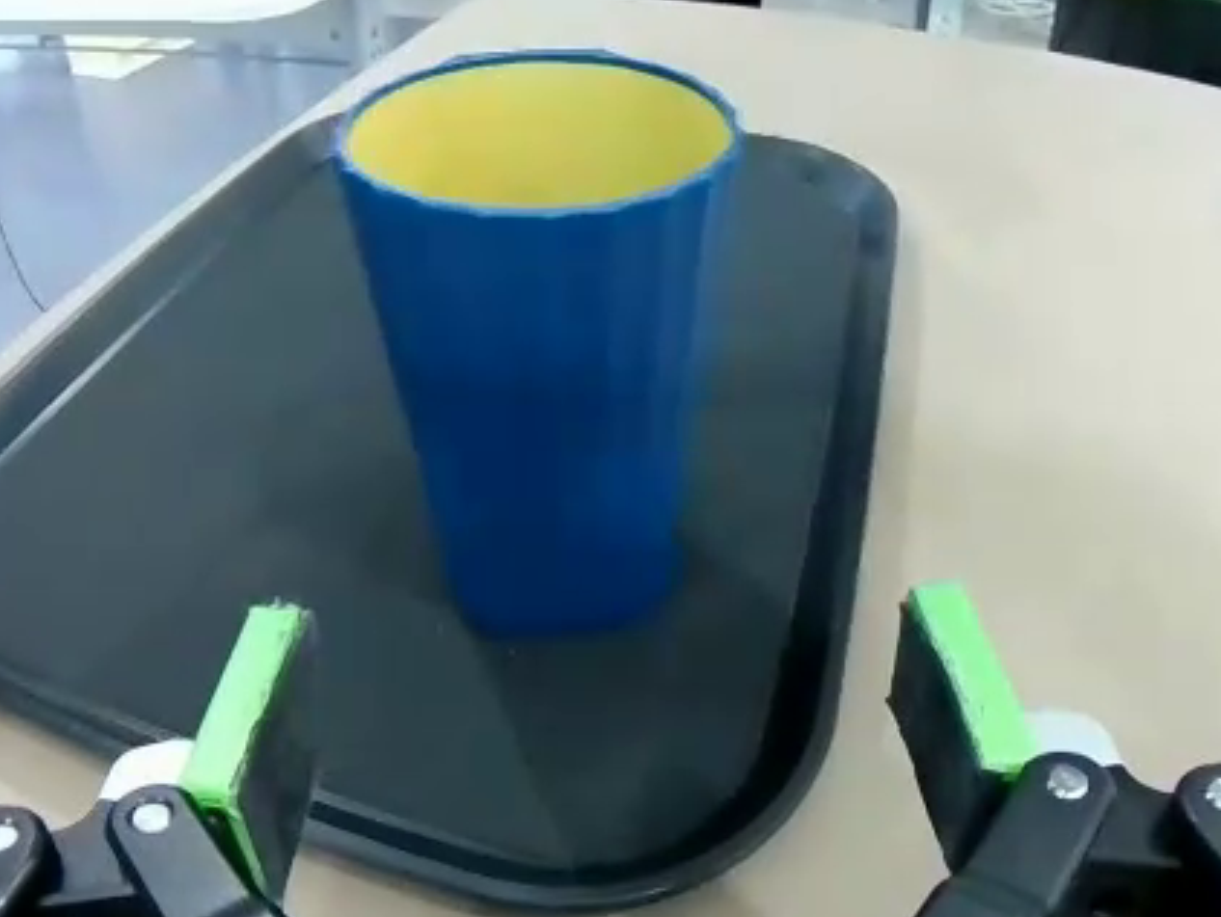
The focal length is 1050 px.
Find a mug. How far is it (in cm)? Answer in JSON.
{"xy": [542, 325], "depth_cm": 18.2}
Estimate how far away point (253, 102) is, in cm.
276.9
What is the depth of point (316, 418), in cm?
30.5
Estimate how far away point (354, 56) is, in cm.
101.1
